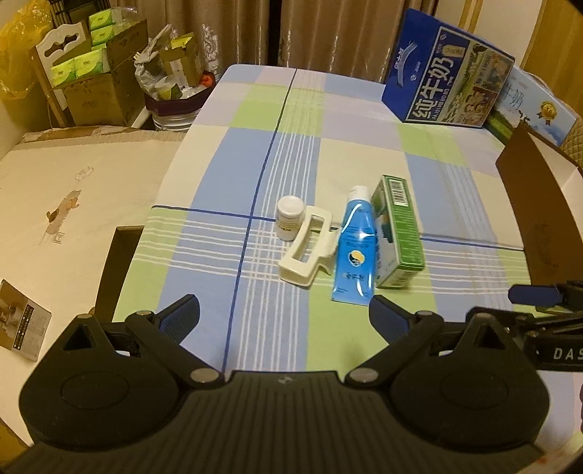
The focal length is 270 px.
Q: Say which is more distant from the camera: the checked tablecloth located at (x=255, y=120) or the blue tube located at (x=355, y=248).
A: the checked tablecloth
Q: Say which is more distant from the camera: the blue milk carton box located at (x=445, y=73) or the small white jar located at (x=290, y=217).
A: the blue milk carton box
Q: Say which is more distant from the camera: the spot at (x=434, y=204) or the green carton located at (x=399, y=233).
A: the spot at (x=434, y=204)
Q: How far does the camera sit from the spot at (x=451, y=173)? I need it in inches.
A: 15.8 in
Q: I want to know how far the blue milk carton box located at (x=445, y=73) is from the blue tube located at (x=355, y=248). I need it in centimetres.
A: 39.4 cm
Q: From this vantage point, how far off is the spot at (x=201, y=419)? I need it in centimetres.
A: 4.5 cm
